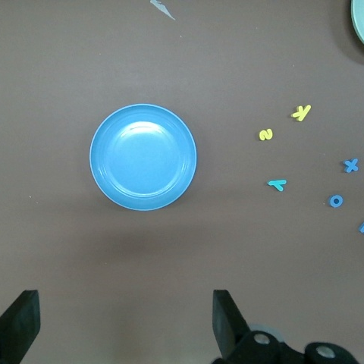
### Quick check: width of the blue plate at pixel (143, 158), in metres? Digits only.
0.197

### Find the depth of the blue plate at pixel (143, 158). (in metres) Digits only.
0.561

